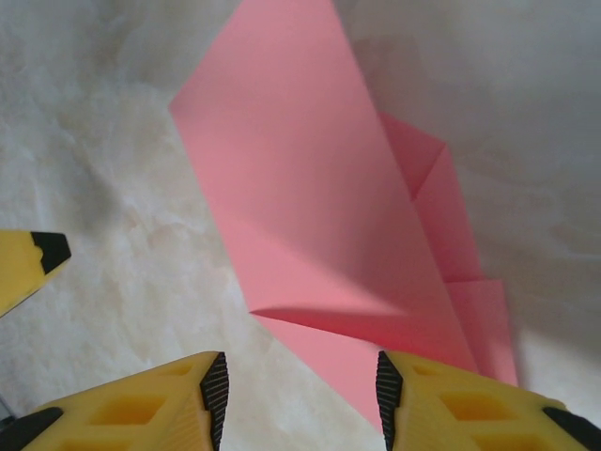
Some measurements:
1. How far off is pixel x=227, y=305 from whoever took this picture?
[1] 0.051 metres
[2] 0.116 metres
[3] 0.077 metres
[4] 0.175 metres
4
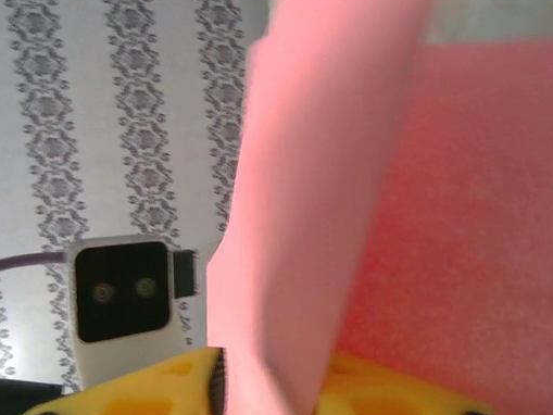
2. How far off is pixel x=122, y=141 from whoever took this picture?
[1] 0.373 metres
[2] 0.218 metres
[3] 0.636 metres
3
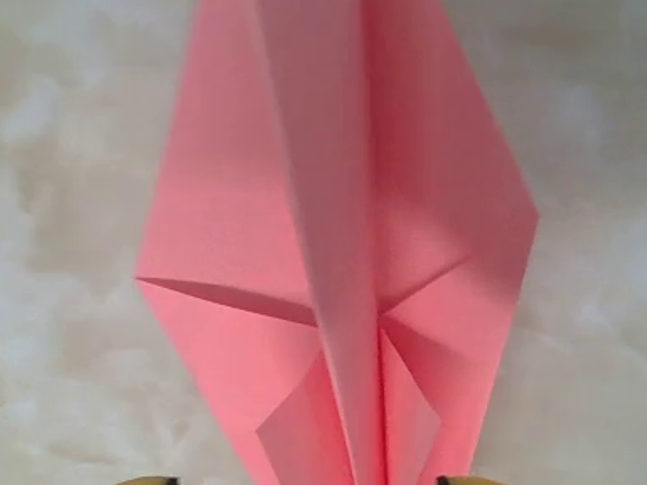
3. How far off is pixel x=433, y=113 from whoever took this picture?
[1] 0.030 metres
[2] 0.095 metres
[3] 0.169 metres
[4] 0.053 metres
3
